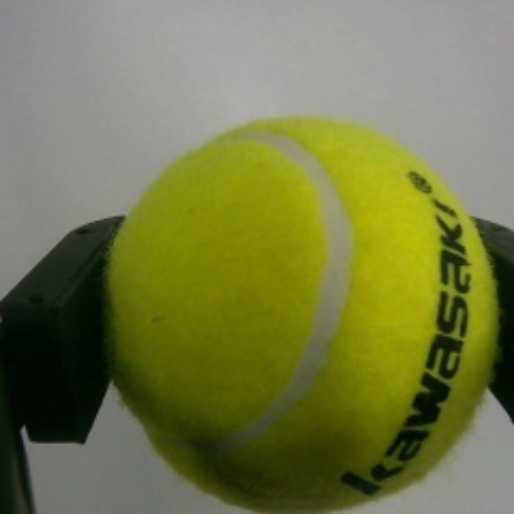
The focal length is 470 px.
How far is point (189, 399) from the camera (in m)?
0.069
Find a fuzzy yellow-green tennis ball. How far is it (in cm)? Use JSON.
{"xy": [305, 307], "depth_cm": 6.3}
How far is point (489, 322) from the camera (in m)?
0.072
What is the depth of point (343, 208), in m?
0.066
